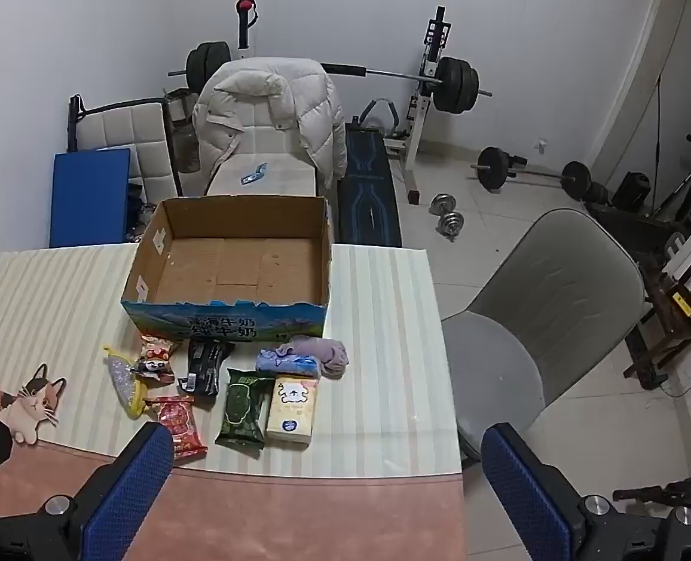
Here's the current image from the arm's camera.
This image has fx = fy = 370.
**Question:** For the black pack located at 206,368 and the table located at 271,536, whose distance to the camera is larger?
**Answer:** black pack

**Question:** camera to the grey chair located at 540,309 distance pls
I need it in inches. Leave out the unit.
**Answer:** 35.4

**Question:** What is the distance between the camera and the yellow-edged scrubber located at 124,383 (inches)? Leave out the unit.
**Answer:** 19.0

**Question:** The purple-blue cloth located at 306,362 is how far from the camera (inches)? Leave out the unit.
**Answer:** 20.5

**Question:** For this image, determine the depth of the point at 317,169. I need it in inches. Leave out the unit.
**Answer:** 56.4

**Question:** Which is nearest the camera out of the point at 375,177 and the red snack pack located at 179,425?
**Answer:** red snack pack located at 179,425

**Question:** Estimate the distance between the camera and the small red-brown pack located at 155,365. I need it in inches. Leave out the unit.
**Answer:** 19.9

